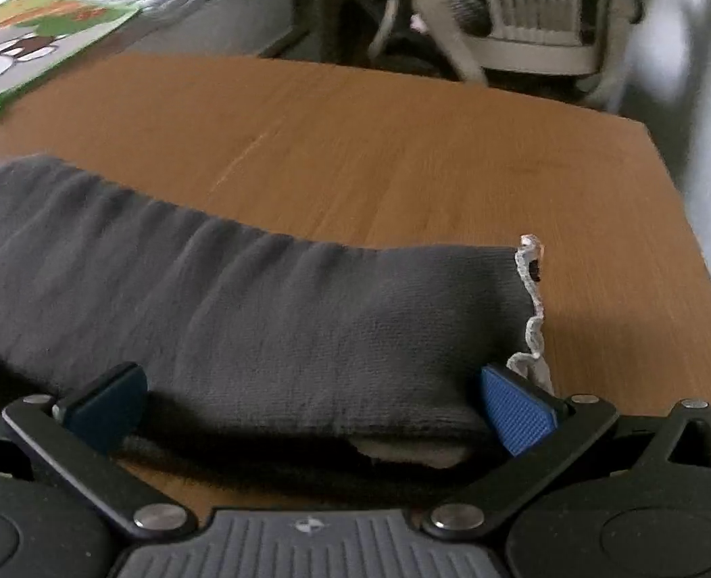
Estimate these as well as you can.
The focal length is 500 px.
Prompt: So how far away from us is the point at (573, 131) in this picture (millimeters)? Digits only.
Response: 322

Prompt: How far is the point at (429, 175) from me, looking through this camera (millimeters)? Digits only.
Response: 269

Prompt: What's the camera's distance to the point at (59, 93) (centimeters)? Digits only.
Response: 36.3

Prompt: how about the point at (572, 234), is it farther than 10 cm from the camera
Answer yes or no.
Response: yes

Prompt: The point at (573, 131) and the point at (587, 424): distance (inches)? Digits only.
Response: 11.7

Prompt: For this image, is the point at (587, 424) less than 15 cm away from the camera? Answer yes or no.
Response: yes

